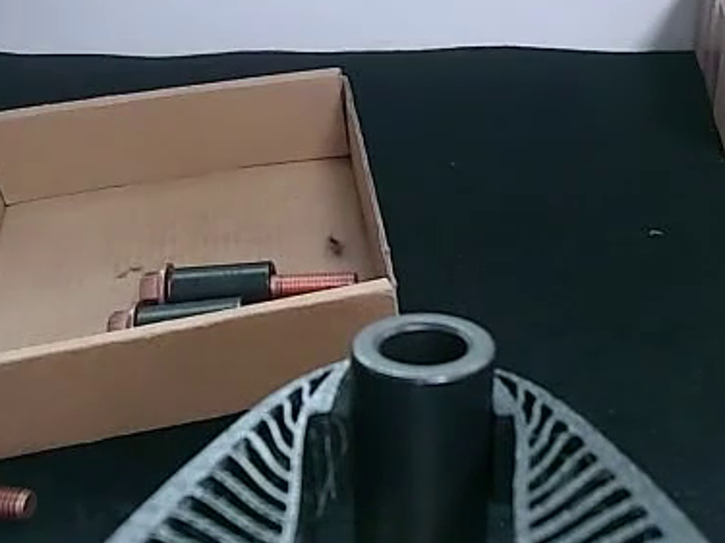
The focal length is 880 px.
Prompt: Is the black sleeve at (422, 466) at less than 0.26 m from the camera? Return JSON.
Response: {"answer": true}

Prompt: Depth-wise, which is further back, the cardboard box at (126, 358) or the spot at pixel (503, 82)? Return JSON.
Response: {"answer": "spot at pixel (503, 82)"}

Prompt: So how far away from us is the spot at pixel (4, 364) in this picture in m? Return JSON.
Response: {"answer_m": 0.260}

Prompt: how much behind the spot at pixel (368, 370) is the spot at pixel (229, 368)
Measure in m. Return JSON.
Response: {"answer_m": 0.157}

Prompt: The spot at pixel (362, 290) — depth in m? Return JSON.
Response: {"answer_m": 0.263}

